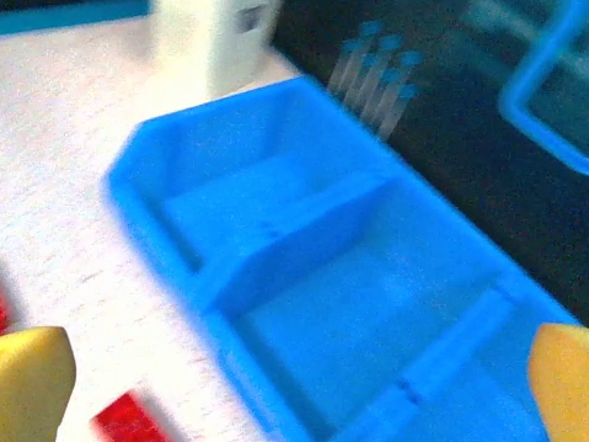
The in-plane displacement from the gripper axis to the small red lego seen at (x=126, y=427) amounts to 12 centimetres to the left and 24 centimetres down.
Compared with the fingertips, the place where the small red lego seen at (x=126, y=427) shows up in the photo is lower.
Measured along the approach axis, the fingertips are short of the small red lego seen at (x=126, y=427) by 16 centimetres.
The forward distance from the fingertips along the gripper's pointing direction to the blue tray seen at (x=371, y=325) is 29 centimetres.
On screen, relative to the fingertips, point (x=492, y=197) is higher.
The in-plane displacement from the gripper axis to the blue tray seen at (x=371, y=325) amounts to 7 centimetres to the right and 27 centimetres down.
